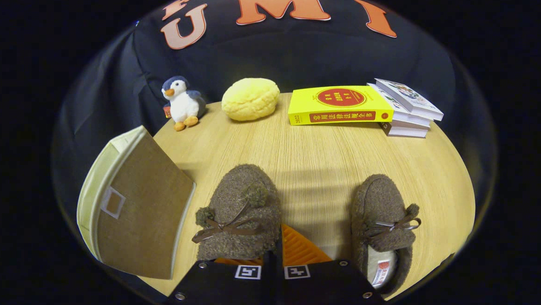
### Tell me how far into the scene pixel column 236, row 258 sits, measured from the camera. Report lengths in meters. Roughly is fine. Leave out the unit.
0.08

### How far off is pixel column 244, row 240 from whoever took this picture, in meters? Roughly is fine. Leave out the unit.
0.09

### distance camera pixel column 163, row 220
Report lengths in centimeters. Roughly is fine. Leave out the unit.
17

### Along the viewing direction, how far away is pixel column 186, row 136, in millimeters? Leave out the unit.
451

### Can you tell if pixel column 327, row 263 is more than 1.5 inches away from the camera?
yes

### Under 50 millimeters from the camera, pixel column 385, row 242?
no

